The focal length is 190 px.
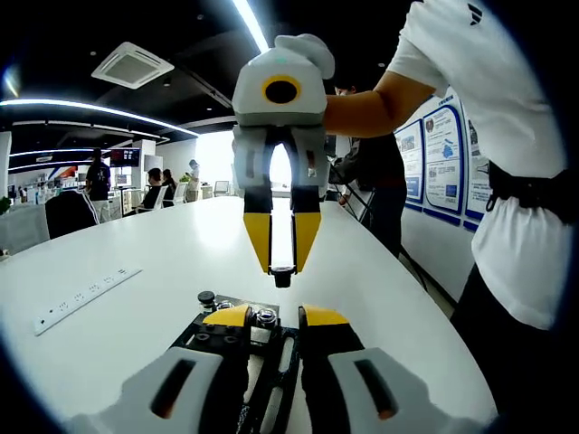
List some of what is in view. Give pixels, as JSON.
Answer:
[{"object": "white power strip", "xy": [86, 299]}]

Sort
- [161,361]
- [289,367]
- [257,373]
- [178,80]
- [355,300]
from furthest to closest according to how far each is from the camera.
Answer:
[178,80] → [355,300] → [289,367] → [257,373] → [161,361]

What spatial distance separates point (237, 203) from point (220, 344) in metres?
1.306

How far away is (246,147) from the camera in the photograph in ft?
0.513

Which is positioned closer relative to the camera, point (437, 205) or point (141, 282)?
point (141, 282)

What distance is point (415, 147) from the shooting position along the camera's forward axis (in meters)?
1.970

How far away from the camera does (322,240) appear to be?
1.892 ft

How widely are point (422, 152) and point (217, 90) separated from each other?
390.8cm

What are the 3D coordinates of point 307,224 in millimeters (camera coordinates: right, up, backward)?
(18, -3, -144)

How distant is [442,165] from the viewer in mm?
1445

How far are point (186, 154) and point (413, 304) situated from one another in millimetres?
6515

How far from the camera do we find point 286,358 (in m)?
0.167

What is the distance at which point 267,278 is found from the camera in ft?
1.115

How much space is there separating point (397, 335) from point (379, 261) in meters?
0.255

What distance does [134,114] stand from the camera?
111.79 inches

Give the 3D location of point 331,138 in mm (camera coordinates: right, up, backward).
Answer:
(567, 954, -2036)

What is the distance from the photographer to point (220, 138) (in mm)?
5307

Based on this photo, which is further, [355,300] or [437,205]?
[437,205]
